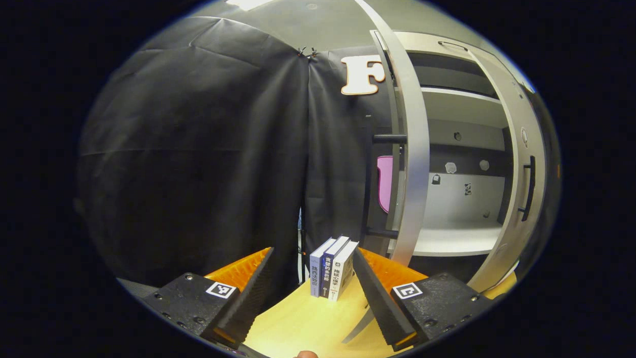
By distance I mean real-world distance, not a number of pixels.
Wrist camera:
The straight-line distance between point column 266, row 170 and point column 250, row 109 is 26.1 centimetres.
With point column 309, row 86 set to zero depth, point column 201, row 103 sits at -45.3 centimetres.
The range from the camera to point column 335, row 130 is 76.8 centimetres.
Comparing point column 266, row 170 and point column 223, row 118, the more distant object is point column 266, row 170.
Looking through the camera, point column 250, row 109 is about 48.9 centimetres away.
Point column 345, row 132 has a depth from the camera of 75.2 centimetres.
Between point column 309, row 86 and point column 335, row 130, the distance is 34.3 centimetres.
